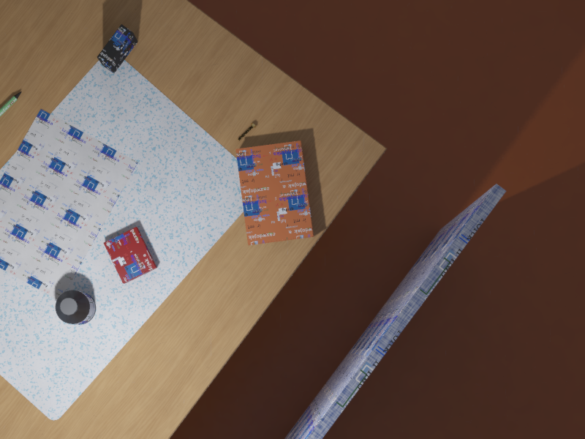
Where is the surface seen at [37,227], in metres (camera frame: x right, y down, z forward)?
(-0.476, 0.016, 3.006)

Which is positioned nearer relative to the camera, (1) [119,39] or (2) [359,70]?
(1) [119,39]

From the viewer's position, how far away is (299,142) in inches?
117.57

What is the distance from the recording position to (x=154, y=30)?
3.036 meters

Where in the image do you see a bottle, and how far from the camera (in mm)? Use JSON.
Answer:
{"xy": [75, 307], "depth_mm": 2847}

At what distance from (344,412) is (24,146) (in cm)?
103.9

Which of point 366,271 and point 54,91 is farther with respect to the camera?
point 366,271

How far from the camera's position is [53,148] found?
9.902 feet

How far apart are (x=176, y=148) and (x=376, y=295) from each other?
808 mm

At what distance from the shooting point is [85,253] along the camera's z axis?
3002mm

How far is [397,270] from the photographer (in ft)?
11.976

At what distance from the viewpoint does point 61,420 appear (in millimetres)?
2979

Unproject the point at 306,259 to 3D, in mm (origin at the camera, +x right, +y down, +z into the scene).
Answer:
(31, 90, 3653)

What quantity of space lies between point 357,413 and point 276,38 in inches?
34.46

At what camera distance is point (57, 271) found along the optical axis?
3000 millimetres

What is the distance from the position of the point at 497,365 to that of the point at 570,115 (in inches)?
23.40

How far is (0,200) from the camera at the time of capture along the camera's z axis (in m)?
3.011

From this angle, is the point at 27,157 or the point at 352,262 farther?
the point at 352,262

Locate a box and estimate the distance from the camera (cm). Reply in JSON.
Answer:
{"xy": [130, 255], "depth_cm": 297.3}
